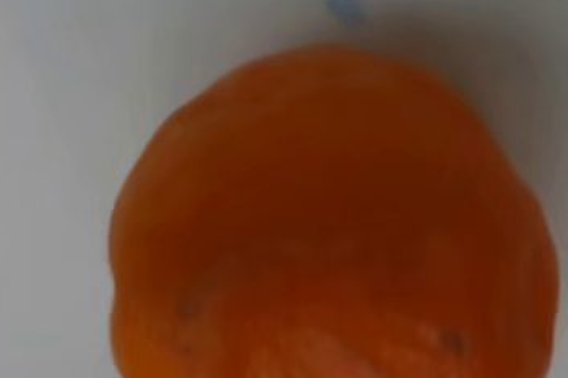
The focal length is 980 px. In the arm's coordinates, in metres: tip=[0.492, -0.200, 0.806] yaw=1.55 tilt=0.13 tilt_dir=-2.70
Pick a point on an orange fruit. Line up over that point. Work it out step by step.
Orange fruit: pixel (330, 240)
Going straight down, the gripper lands at: (362, 254)
Offset right in the image ~ -0.005 m
Offset up in the image ~ 0.001 m
Image right, in the arm's axes = (cos(yaw), sin(yaw)) = (cos(1.55), sin(1.55)) = (0.021, 1.000)
Image up, in the arm's axes = (-sin(yaw), cos(yaw)) = (-1.000, 0.021)
Move = offset right * image right + offset up * image up = -0.005 * (0.021, 1.000) + 0.001 * (-1.000, 0.021) = (-0.001, -0.005) m
Goal = tip + move = (0.492, -0.200) + (-0.001, -0.005) = (0.491, -0.205) m
Distance to move = sqrt((-0.001)**2 + (-0.005)**2) = 0.005 m
Lined up before moving (within 0.02 m)? 0.005 < 0.02, so yes
